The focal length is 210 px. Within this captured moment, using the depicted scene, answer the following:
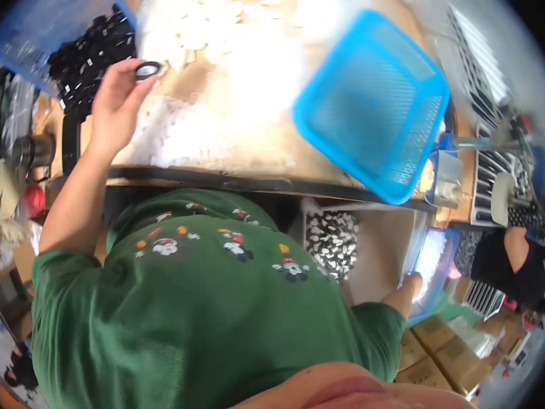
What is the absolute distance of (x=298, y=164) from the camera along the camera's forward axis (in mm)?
388

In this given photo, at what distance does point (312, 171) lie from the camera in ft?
1.294

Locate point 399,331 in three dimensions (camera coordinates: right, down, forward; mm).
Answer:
(248, 235, 289)

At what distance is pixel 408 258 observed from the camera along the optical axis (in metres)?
0.555

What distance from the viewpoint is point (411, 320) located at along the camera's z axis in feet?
2.289

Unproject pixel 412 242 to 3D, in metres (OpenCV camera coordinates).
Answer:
(0.423, 0.108, 0.520)

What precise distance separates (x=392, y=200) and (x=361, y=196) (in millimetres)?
66

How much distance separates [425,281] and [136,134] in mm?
1134

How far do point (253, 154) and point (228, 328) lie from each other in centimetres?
30.7

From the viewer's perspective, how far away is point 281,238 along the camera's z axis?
0.885 feet

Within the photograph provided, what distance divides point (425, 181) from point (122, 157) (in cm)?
66.4

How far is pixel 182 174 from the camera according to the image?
14.38 inches

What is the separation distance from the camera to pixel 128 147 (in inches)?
13.27

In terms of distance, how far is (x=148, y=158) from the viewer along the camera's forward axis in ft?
1.111

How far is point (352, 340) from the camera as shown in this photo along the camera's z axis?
19.8cm

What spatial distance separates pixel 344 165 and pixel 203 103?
0.271m

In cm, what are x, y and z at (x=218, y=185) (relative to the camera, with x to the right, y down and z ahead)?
(-10.0, -3.6, 38.2)
